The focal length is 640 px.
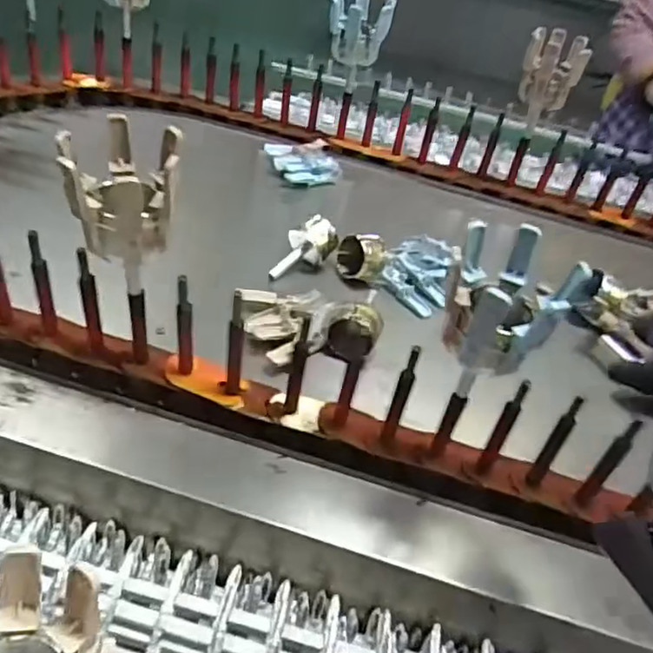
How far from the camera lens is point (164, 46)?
3.781 ft

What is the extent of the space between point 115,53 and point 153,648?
1021 millimetres

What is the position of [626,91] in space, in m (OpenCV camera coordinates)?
(0.674, -0.528, 1.434)

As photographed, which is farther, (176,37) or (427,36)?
(427,36)

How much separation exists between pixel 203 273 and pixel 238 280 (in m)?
0.084

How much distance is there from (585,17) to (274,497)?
4.646 feet

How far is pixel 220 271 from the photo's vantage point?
1332mm

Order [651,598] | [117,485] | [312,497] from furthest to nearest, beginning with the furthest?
1. [312,497]
2. [117,485]
3. [651,598]

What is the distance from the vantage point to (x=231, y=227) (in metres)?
1.294

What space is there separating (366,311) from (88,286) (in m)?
0.306

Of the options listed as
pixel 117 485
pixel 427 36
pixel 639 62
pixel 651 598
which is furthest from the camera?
pixel 427 36

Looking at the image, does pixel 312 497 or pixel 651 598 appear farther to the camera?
pixel 312 497

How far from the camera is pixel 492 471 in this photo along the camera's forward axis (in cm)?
63.8

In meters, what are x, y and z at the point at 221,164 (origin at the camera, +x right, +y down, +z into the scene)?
(-0.206, -0.318, 1.254)

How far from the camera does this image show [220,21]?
43.83 inches

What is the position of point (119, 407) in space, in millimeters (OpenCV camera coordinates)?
(-223, 88, 688)

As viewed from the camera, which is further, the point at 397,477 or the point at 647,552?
the point at 397,477

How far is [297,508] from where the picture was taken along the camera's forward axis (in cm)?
83.3

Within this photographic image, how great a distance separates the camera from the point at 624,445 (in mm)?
575

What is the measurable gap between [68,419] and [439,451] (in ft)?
1.260

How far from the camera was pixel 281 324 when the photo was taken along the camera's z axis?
76.3 cm

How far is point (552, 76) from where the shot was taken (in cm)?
95.9

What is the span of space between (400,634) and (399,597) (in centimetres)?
6.9
